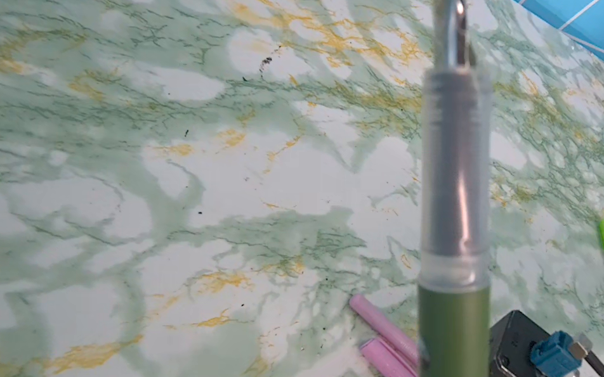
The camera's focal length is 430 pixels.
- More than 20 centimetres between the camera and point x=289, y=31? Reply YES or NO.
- YES
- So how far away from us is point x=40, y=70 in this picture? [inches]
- 11.9 inches or so.
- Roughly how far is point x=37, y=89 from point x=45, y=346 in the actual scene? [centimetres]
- Looks like 13.1 centimetres.
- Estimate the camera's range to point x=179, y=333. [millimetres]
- The depth is 261 millimetres.
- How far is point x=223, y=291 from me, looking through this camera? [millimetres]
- Somewhere near 276 millimetres.
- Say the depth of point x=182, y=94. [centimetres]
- That's 32.3 centimetres.
